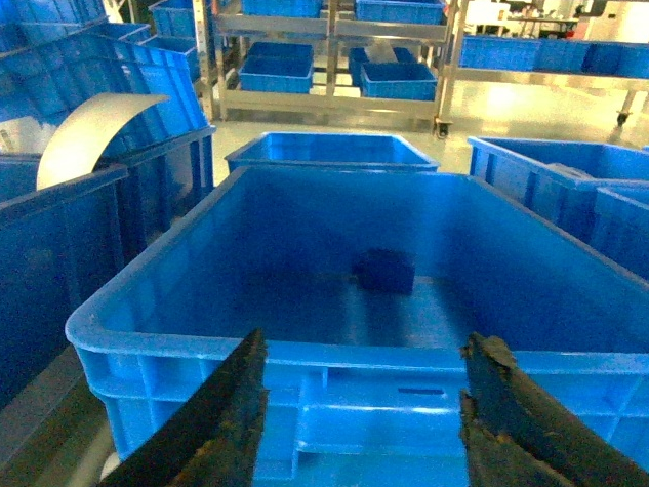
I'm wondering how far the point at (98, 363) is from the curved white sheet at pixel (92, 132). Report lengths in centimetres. 41.1 centimeters
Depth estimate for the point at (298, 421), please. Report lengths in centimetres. 18.6 centimeters
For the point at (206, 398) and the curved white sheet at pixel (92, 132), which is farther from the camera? The curved white sheet at pixel (92, 132)
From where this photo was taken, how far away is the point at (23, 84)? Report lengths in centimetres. 56.5 centimeters
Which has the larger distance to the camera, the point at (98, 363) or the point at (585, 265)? The point at (585, 265)
